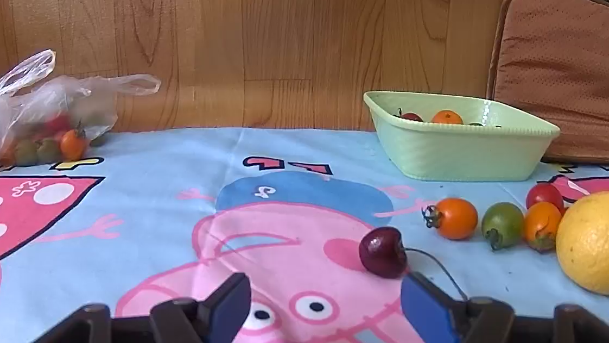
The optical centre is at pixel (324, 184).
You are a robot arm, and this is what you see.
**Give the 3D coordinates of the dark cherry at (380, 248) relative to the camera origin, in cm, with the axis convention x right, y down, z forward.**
(2.6, 3.3, 21.6)

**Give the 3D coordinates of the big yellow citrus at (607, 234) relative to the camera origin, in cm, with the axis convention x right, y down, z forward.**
(15.2, 2.6, 18.6)

